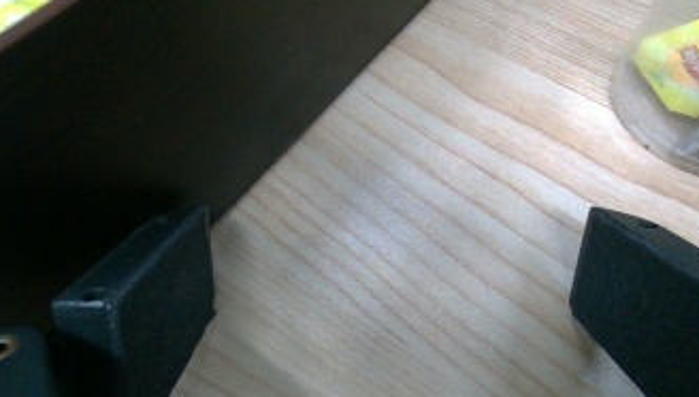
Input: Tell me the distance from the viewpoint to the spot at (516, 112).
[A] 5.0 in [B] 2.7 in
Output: [A]
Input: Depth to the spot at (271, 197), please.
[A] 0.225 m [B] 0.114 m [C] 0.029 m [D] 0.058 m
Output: [B]
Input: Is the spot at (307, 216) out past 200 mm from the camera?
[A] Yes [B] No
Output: [B]
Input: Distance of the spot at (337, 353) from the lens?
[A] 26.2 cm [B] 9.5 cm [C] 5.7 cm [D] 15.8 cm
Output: [B]
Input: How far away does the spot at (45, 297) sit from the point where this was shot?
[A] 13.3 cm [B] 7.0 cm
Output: [B]
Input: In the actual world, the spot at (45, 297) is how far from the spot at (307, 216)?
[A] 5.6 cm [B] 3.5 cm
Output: [A]
